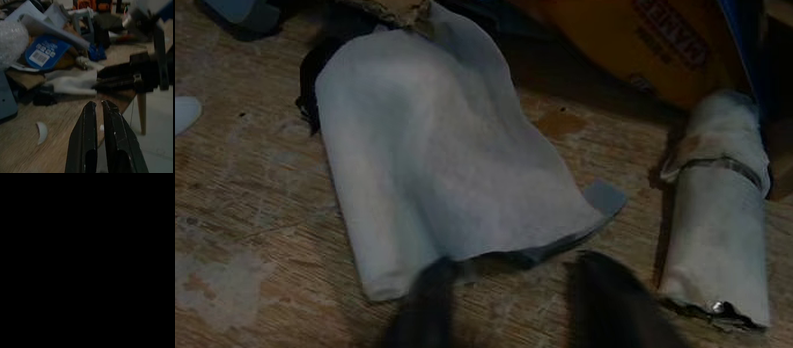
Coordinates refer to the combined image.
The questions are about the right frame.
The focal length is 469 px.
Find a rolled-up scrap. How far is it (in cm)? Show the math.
Location: (714, 208)
Edges: (673, 209), (765, 211)
Size in pixels = √((765 - 673)² + (211 - 209)²) = 92 px
True size ≈ 2.5 cm
Depth = focal length · true size / size in pixels = 469 · 2.5 / 92 = 12.7 cm
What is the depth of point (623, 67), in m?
0.172
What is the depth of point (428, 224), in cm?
11.4
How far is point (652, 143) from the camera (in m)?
0.166
